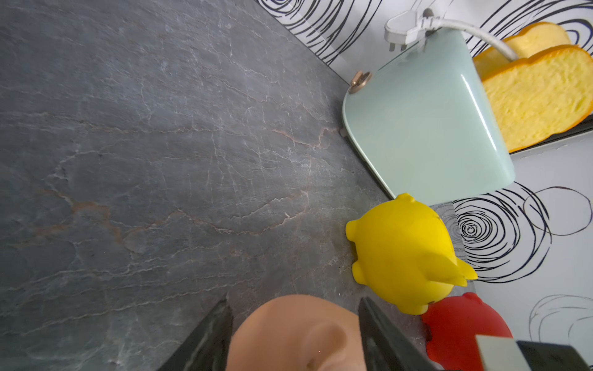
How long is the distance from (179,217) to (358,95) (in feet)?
0.893

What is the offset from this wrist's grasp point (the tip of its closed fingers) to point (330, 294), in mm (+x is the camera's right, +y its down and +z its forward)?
(39, 60, 133)

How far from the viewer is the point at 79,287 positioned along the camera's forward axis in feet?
0.366

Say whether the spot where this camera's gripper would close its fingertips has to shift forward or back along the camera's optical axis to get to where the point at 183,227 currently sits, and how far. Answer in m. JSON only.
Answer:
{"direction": "forward", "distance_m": 0.057}

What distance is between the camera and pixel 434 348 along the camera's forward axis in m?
0.322

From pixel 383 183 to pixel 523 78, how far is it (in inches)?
7.37

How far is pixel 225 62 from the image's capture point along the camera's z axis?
0.716ft

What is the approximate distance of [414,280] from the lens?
20.4 cm

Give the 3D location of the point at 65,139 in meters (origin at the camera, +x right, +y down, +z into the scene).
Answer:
(-0.136, -0.027, 0.123)

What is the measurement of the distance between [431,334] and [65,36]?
1.716 feet

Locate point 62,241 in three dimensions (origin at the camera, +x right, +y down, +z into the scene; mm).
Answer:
(-125, 27, 112)

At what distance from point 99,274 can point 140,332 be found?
0.040 m

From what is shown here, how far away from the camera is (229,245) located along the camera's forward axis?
170 millimetres

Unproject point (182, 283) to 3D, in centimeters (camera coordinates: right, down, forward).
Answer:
(-7.7, 6.2, 14.3)

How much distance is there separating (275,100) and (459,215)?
2.535 ft

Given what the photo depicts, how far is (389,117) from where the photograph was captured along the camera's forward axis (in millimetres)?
273

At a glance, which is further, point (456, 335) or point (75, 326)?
point (456, 335)

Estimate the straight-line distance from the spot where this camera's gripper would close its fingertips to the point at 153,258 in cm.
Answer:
10.1

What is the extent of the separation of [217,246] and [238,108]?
129 millimetres

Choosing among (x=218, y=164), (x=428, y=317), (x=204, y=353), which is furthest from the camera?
(x=428, y=317)

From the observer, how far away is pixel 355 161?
0.340 m

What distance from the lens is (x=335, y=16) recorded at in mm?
344

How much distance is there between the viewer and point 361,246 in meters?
0.251

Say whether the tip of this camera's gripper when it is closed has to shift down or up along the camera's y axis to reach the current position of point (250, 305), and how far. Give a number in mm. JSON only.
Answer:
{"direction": "down", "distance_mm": 39}

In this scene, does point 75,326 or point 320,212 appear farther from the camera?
point 320,212

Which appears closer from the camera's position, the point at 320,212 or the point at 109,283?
the point at 109,283

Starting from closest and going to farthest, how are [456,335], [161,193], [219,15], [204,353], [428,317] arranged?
[204,353] → [161,193] → [219,15] → [456,335] → [428,317]
